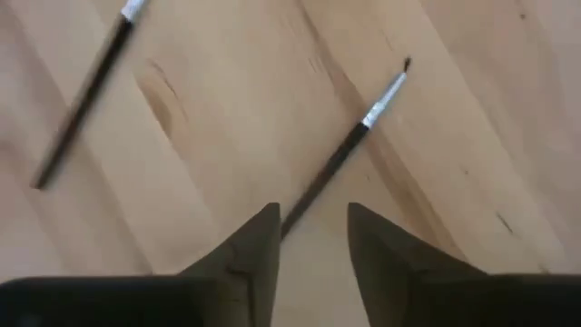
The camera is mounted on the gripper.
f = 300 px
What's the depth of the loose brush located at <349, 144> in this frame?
about 14.3 centimetres

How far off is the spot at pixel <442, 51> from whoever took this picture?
about 13.6 centimetres

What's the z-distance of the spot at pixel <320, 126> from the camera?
about 14.5 centimetres

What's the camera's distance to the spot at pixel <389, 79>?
about 14.0 centimetres

